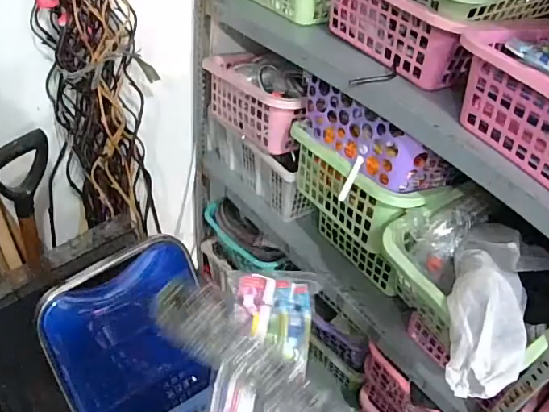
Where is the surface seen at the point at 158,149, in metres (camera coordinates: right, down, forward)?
(-0.307, -0.153, 1.287)

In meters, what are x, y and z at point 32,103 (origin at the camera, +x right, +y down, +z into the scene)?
(-0.506, -0.229, 0.942)

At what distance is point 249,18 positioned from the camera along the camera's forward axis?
0.96 metres

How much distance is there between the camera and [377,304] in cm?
97.7

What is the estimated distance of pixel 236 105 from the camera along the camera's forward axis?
1070 mm

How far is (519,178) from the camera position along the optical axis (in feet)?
1.92

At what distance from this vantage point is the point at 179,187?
136.2cm

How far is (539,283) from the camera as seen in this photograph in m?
0.67

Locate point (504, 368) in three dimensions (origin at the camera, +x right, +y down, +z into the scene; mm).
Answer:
(301, 203, 565)

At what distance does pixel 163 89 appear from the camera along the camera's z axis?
1.20 m

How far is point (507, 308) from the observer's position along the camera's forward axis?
2.044 ft

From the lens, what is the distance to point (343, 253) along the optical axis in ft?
3.44
